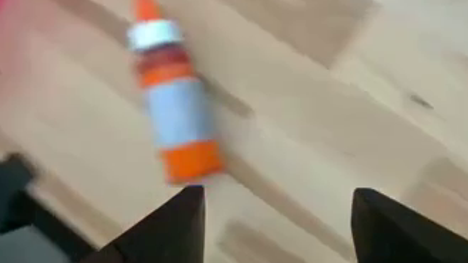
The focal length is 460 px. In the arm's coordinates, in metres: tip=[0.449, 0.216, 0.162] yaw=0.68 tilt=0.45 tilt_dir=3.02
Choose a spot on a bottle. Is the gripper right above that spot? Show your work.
Bottle: at (168, 77)
Going straight down, the gripper lands at: (346, 147)
Error right in the image ≈ -0.097 m
Error up in the image ≈ 0.040 m
Image right, in the arm's axes = (cos(yaw), sin(yaw)) = (cos(0.68), sin(0.68)) = (0.778, 0.629)
Image up, in the arm's axes = (-sin(yaw), cos(yaw)) = (-0.629, 0.778)
Move = error right × image right + error up × image up = -0.097 × (0.778, 0.629) + 0.040 × (-0.629, 0.778) = (-0.101, -0.030) m
Goal = tip + move = (0.449, 0.216) + (-0.101, -0.030) = (0.348, 0.186) m
Length of the move = √((-0.101)² + (-0.030)²) = 0.105 m
Lined up (within 0.02 m)? 0.105 ≥ 0.02, so no
